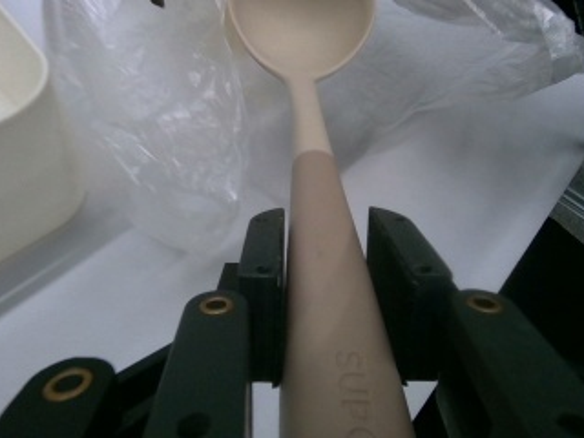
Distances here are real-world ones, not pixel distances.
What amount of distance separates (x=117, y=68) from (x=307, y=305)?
324 mm

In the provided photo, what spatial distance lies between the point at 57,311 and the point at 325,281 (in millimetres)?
195

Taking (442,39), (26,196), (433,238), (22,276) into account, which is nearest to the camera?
(26,196)

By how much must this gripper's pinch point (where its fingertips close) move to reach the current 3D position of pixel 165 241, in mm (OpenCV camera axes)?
(-89, 7, 136)

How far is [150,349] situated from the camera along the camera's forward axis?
214 millimetres

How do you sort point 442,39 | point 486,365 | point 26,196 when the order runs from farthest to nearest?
1. point 442,39
2. point 26,196
3. point 486,365

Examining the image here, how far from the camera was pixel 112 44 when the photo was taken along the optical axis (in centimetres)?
34.5

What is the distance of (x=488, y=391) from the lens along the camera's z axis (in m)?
0.06

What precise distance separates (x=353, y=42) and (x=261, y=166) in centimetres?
10.7

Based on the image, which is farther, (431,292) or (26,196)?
(26,196)

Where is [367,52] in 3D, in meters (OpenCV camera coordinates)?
(0.075, -0.166, 0.394)

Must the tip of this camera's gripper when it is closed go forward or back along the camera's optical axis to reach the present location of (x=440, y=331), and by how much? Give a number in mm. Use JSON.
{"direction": "back", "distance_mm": 40}

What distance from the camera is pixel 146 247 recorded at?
246 millimetres

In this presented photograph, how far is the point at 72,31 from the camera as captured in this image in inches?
13.68

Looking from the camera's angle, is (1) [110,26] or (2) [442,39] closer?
(1) [110,26]

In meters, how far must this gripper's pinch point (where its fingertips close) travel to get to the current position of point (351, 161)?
0.21

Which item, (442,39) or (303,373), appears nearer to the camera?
(303,373)

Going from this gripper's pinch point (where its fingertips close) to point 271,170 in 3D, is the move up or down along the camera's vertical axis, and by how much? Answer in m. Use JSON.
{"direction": "up", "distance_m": 0.043}

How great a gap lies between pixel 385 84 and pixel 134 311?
0.29m

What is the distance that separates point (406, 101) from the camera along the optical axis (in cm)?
35.9

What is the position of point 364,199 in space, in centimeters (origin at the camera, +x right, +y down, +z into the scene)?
(5.2, -1.4, 29.1)

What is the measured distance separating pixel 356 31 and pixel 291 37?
39mm

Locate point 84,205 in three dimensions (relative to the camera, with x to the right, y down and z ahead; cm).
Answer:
(-13.5, -0.9, 25.6)

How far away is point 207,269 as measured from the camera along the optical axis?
0.802 feet

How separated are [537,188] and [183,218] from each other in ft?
0.91

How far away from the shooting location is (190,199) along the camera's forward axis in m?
0.27

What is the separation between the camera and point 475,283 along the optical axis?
0.865 feet
